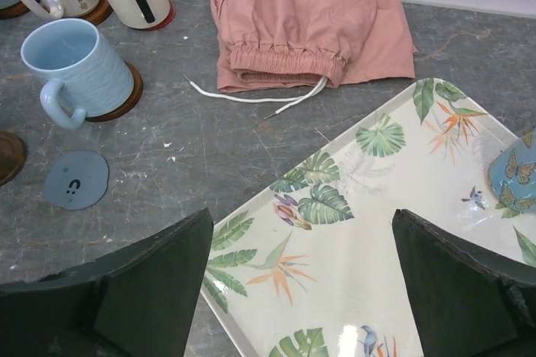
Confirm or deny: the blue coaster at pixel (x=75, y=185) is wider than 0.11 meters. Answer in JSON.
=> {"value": false}
